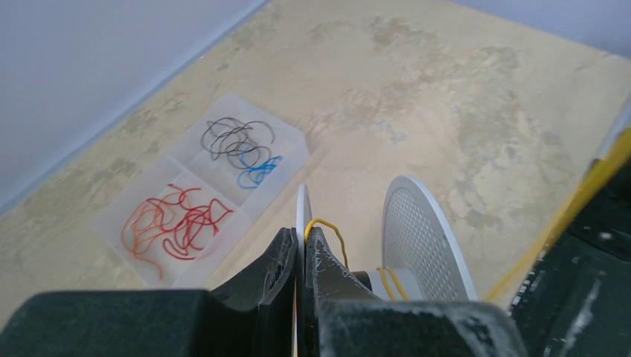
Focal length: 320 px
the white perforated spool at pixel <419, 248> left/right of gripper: right
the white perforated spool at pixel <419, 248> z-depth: 16.4 cm
